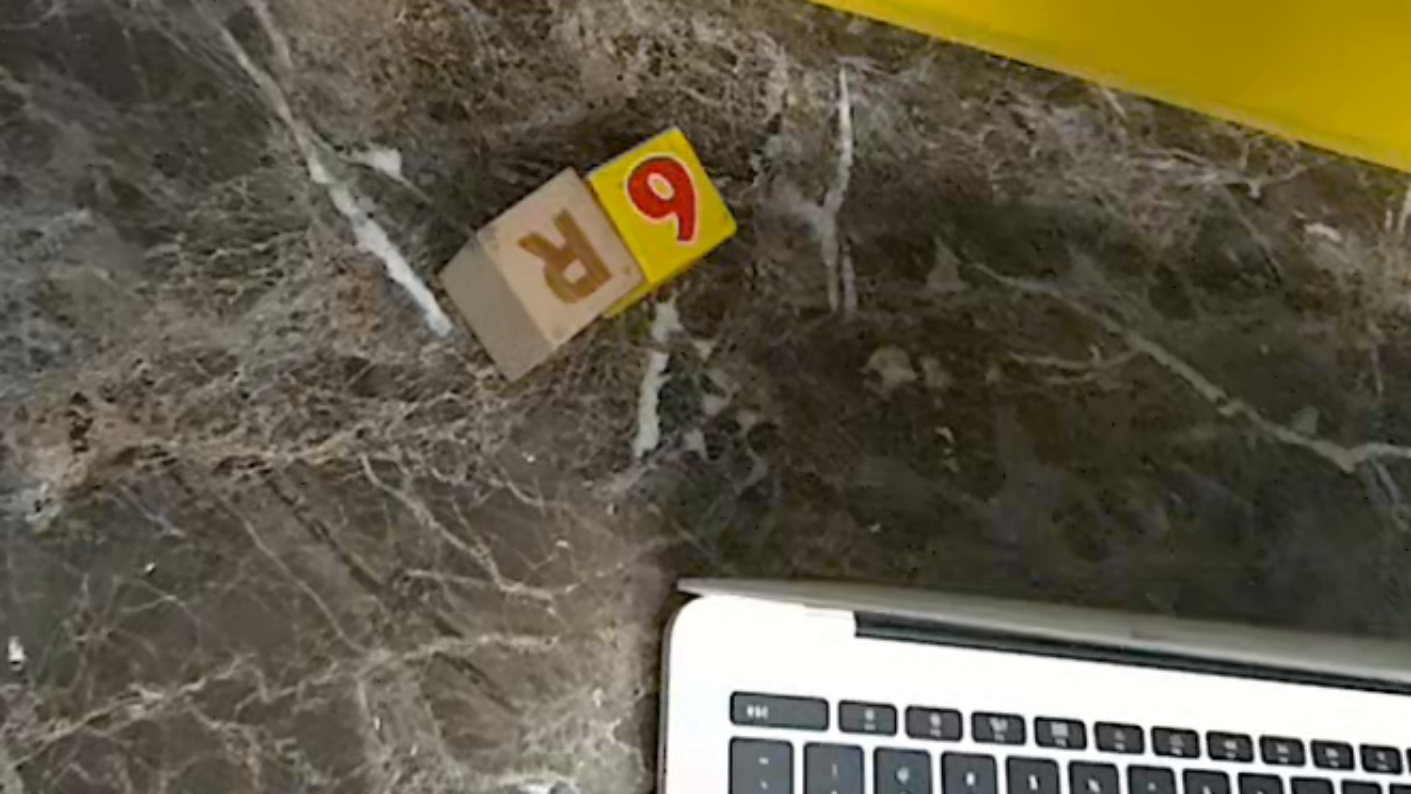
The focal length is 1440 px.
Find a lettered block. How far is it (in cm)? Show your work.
Location: (541, 274)
Opposite edges: (469, 326), (611, 224)
Size in pixels = √((611 − 469)² + (326 − 224)²) = 175 px
Physical size ≈ 3.8 cm
Depth = focal length × physical size / size in pixels = 1440 × 3.8 / 175 = 31.3 cm
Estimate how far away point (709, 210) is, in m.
0.343
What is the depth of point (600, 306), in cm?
32.0
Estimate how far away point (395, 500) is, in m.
0.315
